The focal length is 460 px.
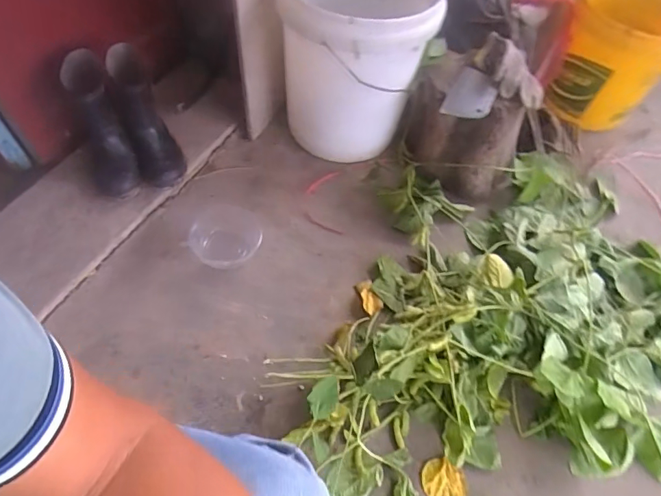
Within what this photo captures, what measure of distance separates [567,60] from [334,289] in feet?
2.54

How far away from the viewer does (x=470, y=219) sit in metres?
1.01

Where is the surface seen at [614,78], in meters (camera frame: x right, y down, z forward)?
(0.647, -0.388, 1.073)

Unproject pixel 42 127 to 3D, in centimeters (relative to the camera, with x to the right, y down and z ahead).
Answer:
(-59.7, -25.0, 92.9)

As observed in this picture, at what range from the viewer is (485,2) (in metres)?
1.02

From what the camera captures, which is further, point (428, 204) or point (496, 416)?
point (428, 204)

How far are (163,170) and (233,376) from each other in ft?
1.44

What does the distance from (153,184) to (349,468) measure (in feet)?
2.12

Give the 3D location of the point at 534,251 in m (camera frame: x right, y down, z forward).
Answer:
(0.393, 0.005, 0.909)

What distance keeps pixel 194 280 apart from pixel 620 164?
103.6 cm

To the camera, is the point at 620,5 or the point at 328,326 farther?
the point at 620,5

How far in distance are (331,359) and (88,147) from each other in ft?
2.10

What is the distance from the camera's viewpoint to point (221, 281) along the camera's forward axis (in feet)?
2.89

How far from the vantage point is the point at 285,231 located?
37.43 inches

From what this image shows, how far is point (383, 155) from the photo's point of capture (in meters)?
1.18

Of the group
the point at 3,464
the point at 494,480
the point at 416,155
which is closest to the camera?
the point at 3,464

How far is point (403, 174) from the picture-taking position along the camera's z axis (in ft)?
3.43

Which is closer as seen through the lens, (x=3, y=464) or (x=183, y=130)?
(x=3, y=464)

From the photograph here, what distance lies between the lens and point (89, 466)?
0.21m

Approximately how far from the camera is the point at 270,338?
83.4cm

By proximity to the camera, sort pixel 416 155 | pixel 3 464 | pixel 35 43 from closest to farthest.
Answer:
1. pixel 3 464
2. pixel 35 43
3. pixel 416 155

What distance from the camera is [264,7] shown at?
77.1 cm

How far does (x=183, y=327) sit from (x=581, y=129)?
3.557 ft
